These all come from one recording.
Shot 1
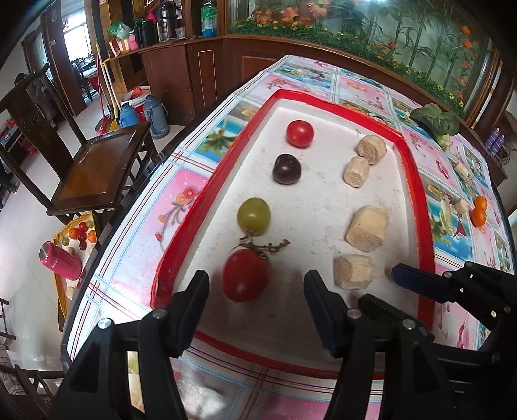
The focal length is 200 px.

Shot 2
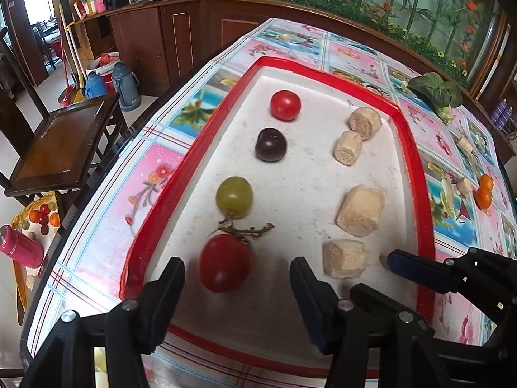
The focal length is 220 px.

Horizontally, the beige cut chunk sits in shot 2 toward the right.
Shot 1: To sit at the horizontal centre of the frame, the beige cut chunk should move left.
